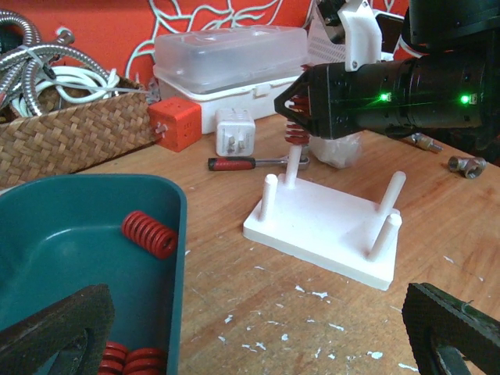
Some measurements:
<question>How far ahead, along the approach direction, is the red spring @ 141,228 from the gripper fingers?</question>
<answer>17.8 cm</answer>
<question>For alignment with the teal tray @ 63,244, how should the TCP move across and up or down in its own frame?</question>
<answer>19.5 cm to the left / 10.7 cm down</answer>
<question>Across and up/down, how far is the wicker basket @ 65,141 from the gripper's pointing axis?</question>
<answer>23.3 cm to the left / 3.1 cm down</answer>
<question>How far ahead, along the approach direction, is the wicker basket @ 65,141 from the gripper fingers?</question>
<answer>28.0 cm</answer>
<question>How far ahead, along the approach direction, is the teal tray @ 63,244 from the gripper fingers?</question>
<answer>17.7 cm</answer>
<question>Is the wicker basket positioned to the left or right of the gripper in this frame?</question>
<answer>Left</answer>
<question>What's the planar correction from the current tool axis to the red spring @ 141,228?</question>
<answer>11.3 cm to the left / 8.8 cm down</answer>
